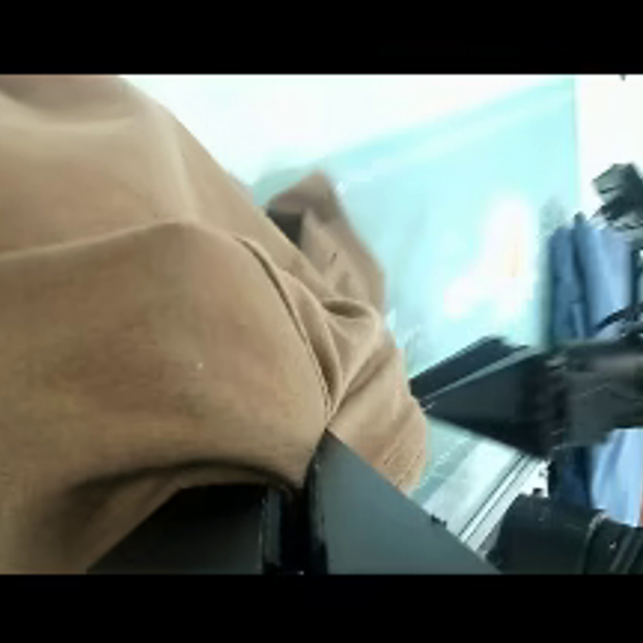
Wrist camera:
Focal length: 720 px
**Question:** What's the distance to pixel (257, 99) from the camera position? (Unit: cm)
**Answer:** 36.6 centimetres

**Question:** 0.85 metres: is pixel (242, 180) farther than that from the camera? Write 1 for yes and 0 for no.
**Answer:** 0

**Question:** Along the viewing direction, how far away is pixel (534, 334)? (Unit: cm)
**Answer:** 66.5 centimetres

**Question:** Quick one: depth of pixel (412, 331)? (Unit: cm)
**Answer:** 49.9 centimetres

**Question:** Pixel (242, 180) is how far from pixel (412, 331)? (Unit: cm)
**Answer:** 18.9 centimetres

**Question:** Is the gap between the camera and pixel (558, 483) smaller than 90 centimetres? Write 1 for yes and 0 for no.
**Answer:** 1

